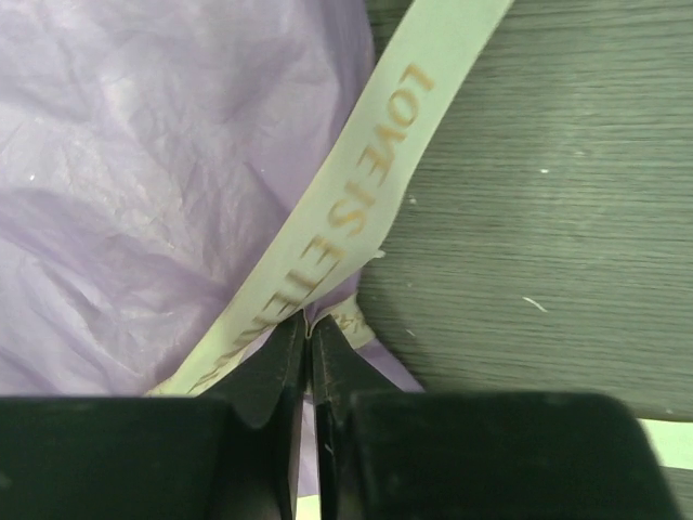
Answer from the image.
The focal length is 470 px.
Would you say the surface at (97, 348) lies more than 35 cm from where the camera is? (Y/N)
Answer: N
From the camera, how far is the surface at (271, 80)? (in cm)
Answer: roughly 16.3 cm
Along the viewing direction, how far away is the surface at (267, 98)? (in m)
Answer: roughly 0.166 m
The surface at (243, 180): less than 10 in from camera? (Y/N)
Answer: Y
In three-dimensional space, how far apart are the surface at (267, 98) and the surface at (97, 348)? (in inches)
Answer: roughly 5.6 in
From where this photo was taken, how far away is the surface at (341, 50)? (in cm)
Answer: roughly 15.5 cm
